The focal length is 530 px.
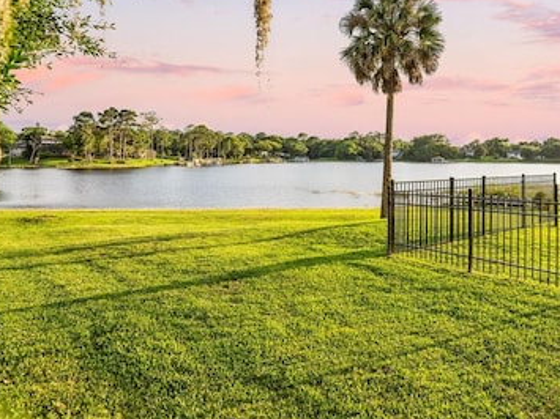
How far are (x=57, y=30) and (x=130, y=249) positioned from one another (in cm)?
524

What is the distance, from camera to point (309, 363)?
17.9ft

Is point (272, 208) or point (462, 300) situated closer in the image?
point (462, 300)

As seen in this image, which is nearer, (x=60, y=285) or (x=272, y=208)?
(x=60, y=285)

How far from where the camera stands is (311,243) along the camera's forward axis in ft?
42.8

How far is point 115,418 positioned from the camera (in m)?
4.55

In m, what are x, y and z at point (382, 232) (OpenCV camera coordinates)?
(2.88, 0.64, 14.40)

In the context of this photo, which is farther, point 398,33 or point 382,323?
point 398,33

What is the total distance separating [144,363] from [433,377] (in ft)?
9.53

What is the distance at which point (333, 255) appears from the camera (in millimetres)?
11357

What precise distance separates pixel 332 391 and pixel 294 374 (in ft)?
1.81

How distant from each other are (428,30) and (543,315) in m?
15.2

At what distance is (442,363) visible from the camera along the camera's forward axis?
5.21 m

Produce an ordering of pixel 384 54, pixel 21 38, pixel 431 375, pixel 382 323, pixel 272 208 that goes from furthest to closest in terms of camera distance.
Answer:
pixel 272 208 > pixel 384 54 > pixel 21 38 > pixel 382 323 > pixel 431 375

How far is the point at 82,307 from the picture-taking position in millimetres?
7910

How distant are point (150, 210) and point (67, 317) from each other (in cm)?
2055

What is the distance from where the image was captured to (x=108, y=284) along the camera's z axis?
9.33 m

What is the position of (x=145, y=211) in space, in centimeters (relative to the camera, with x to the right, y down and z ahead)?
(-604, 8, 2566)

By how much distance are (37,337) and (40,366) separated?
997mm

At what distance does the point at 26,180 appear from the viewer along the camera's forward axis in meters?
64.8

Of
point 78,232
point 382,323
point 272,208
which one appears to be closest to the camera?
point 382,323

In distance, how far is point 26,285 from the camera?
9367mm

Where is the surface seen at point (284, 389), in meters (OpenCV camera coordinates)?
(0.07, 1.63, 4.88)
